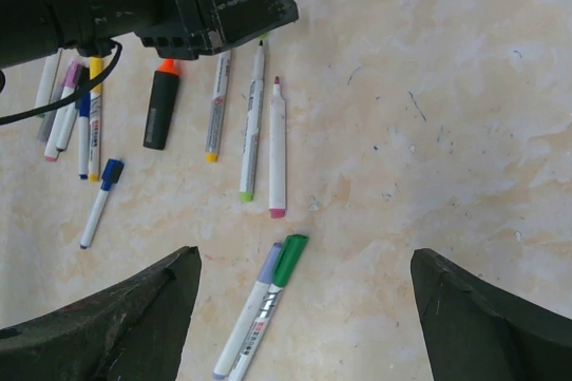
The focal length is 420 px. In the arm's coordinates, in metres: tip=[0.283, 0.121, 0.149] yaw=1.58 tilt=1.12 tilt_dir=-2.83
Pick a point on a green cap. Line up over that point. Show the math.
Green cap: at (294, 243)
Going straight down, the gripper lands at: (419, 260)
Offset right in the image ≈ -0.089 m
Offset up in the image ≈ 0.012 m
Image right, in the arm's axes = (cos(yaw), sin(yaw)) = (cos(1.58), sin(1.58)) = (-0.009, 1.000)
Image up, in the arm's axes = (-sin(yaw), cos(yaw)) = (-1.000, -0.009)
Move = offset right × image right + offset up × image up = -0.089 × (-0.009, 1.000) + 0.012 × (-1.000, -0.009) = (-0.011, -0.089) m
Target = tip + move = (0.283, 0.121) + (-0.011, -0.089) = (0.272, 0.032) m
Length of the move = √((-0.011)² + (-0.089)²) = 0.090 m
Lined up before moving (within 0.02 m)? 0.090 ≥ 0.02, so no
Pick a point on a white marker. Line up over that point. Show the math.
White marker: at (231, 348)
Going straight down, the gripper lands at: (419, 260)
Offset right in the image ≈ -0.150 m
Offset up in the image ≈ -0.069 m
Image right, in the arm's axes = (cos(yaw), sin(yaw)) = (cos(1.58), sin(1.58)) = (-0.009, 1.000)
Image up, in the arm's axes = (-sin(yaw), cos(yaw)) = (-1.000, -0.009)
Move = offset right × image right + offset up × image up = -0.150 × (-0.009, 1.000) + (-0.069) × (-1.000, -0.009) = (0.070, -0.149) m
Target = tip + move = (0.283, 0.121) + (0.070, -0.149) = (0.353, -0.028) m
Length of the move = √(0.070² + (-0.149)²) = 0.165 m
Lined up before moving (within 0.02 m)? 0.165 ≥ 0.02, so no
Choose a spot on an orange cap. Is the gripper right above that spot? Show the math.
Orange cap: at (166, 68)
Going straight down, the gripper lands at: (419, 260)
Offset right in the image ≈ -0.229 m
Offset up in the image ≈ 0.178 m
Image right, in the arm's axes = (cos(yaw), sin(yaw)) = (cos(1.58), sin(1.58)) = (-0.009, 1.000)
Image up, in the arm's axes = (-sin(yaw), cos(yaw)) = (-1.000, -0.009)
Move = offset right × image right + offset up × image up = -0.229 × (-0.009, 1.000) + 0.178 × (-1.000, -0.009) = (-0.176, -0.231) m
Target = tip + move = (0.283, 0.121) + (-0.176, -0.231) = (0.107, -0.110) m
Length of the move = √((-0.176)² + (-0.231)²) = 0.290 m
Lined up (within 0.02 m)? 0.290 ≥ 0.02, so no
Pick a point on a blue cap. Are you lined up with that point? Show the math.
Blue cap: at (114, 166)
Going straight down, the gripper lands at: (419, 260)
Offset right in the image ≈ -0.307 m
Offset up in the image ≈ 0.095 m
Image right, in the arm's axes = (cos(yaw), sin(yaw)) = (cos(1.58), sin(1.58)) = (-0.009, 1.000)
Image up, in the arm's axes = (-sin(yaw), cos(yaw)) = (-1.000, -0.009)
Move = offset right × image right + offset up × image up = -0.307 × (-0.009, 1.000) + 0.095 × (-1.000, -0.009) = (-0.092, -0.308) m
Target = tip + move = (0.283, 0.121) + (-0.092, -0.308) = (0.191, -0.187) m
Length of the move = √((-0.092)² + (-0.308)²) = 0.321 m
Lined up (within 0.02 m)? 0.321 ≥ 0.02, so no
